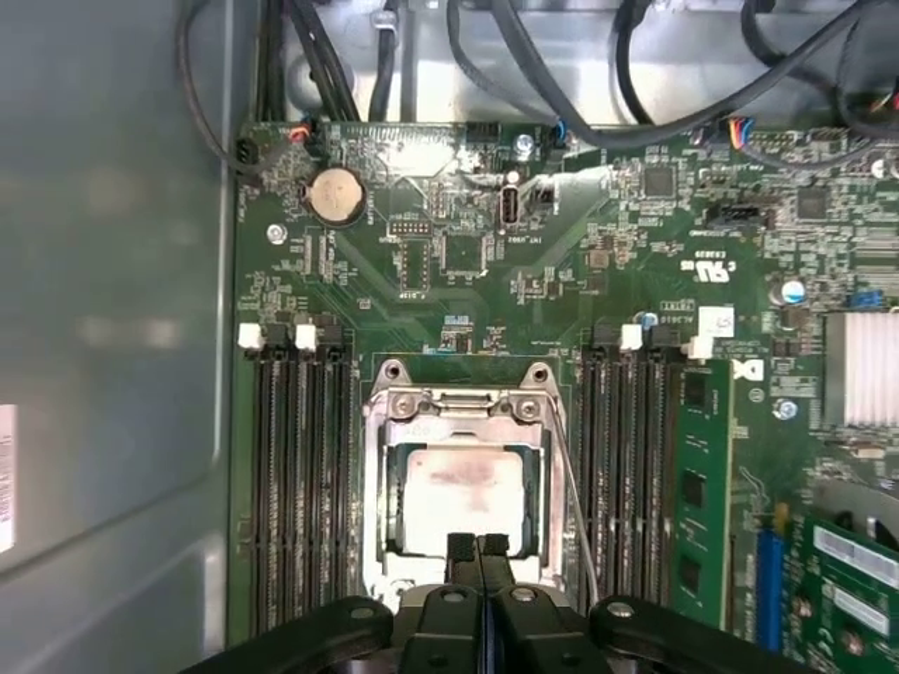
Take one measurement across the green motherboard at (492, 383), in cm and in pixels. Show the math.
Real size ≈ 22.5 cm
Edge pixels: (233, 383), (825, 383)
Size in pixels = 825 − 233 = 592 px
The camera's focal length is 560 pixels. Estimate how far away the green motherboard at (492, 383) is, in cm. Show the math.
Depth = focal length × real size ÷ size in pixels = 560 × 22.5 ÷ 592 = 21.3 cm
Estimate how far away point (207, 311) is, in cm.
20.0
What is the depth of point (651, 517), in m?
0.21
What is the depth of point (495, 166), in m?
0.21
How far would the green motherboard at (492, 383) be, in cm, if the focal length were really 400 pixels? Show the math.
Depth = focal length × real size ÷ size in pixels = 400 × 22.5 ÷ 592 = 15.2 cm
